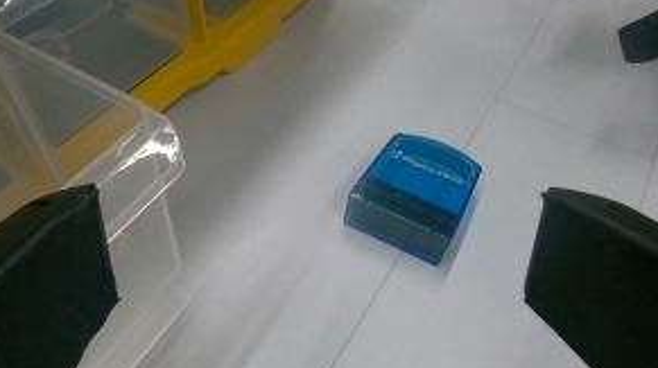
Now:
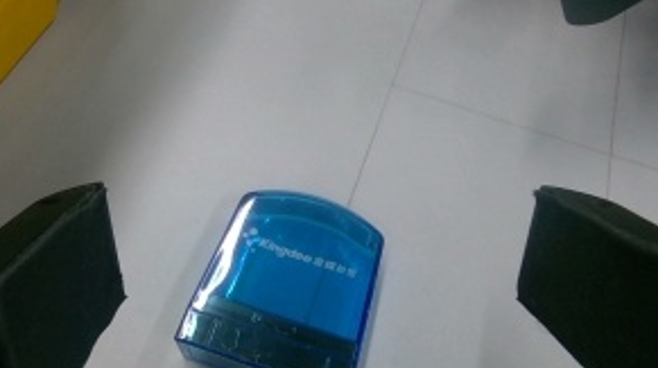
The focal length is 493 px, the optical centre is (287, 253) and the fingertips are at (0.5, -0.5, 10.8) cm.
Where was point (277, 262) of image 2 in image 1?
[414, 169]
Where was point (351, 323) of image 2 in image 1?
[457, 206]
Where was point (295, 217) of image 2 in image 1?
[426, 149]
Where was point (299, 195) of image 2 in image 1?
[430, 139]
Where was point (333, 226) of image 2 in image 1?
[450, 157]
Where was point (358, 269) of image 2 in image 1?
[464, 181]
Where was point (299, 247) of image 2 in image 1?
[428, 163]
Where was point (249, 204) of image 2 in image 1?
[398, 139]
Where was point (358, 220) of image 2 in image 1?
[467, 158]
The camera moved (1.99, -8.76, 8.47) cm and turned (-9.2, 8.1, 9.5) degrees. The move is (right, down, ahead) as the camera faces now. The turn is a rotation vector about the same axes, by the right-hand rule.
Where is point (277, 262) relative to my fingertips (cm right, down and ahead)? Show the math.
Same point in image 1: (414, 169)
Lens distortion: small
Corrected for the turn = (414, 169) rotated by (9.2, -8.1, -9.5) degrees = (324, 73)
Disparity in y = 73 - 262 = -189 px
Pixels from centre = 73 - 253 = -180 px
Depth = (focal length * move down - pixels from centre * move ahead) / disparity = (493 * (-8.76) - (-180) * 8.47) / (-189) = (-4318.68 - (-1524.6)) / (-189) = -2794.08 / (-189) = 14.8 cm
Right of the camera = (x - centre x) * depth / focal length = (277 - 287) * 14.8 / 493 = -0.3 cm
Down from the camera = (y - centre y) * depth / focal length = (262 - 253) * 14.8 / 493 = 0.3 cm
From the fingertips = (right, down, depth) - fingertips = (-0.3, 0.3, 14.8) - (0.5, -0.5, 10.8) = (-0.8, 0.8, 4.0) cm
Between the fingers? no
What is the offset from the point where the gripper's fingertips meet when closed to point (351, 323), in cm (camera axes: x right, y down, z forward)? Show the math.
Same point in image 1: (457, 206)
Lens distortion: small
Corrected for the turn = (457, 206) rotated by (9.2, -8.1, -9.5) degrees = (370, 106)
Disparity in y = 106 - 323 = -217 px
Pixels from centre = 106 - 253 = -147 px
Depth = (focal length * move down - pixels from centre * move ahead) / disparity = (493 * (-8.76) - (-147) * 8.47) / (-217) = (-4318.68 - (-1245.09)) / (-217) = -3073.59 / (-217) = 14.2 cm
Right of the camera = (x - centre x) * depth / focal length = (351 - 287) * 14.2 / 493 = 1.8 cm
Down from the camera = (y - centre y) * depth / focal length = (323 - 253) * 14.2 / 493 = 2.0 cm
From the fingertips = (right, down, depth) - fingertips = (1.8, 2.0, 14.2) - (0.5, -0.5, 10.8) = (1.3, 2.5, 3.4) cm
Between the fingers? no
